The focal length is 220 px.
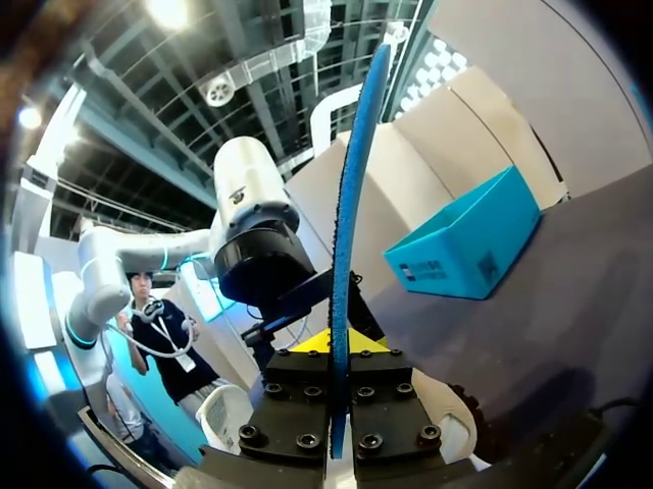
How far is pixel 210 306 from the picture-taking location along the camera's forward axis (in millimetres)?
1646

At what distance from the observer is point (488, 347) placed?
20.0cm

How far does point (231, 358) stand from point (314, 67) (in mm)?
5361

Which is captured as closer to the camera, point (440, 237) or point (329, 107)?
point (440, 237)

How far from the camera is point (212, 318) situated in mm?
1649

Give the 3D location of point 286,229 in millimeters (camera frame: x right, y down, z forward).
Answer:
(-55, -21, 210)

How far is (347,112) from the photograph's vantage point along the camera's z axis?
541.1cm

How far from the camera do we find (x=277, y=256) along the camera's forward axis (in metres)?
0.151

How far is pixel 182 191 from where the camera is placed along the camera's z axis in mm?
4430

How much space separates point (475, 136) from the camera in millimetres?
1564

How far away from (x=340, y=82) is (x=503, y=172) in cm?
563.7

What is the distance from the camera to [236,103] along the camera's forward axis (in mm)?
3625

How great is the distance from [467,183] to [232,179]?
211.4 cm

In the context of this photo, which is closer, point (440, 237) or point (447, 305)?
point (440, 237)

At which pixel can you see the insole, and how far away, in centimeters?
(353, 204), 7.7 centimeters

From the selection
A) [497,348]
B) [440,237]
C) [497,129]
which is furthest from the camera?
[497,129]

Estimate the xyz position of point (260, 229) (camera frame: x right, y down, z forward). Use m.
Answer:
(-0.061, -0.016, 0.156)

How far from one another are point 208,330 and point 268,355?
2.153 m
